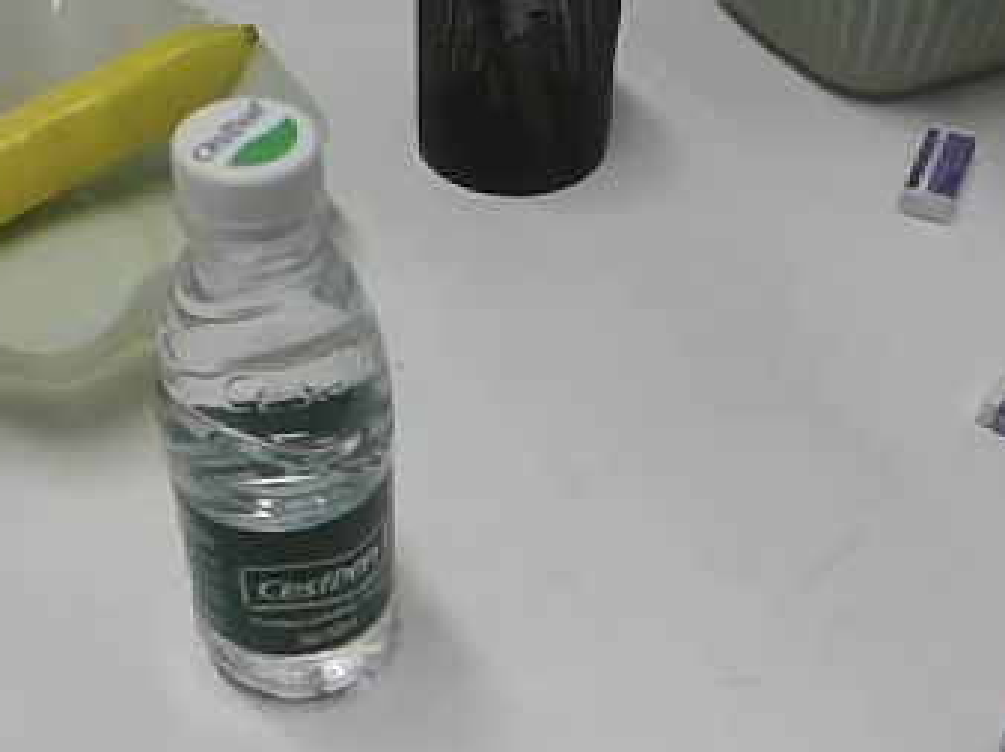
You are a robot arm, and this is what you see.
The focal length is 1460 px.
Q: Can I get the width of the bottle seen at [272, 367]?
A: 0.054 meters
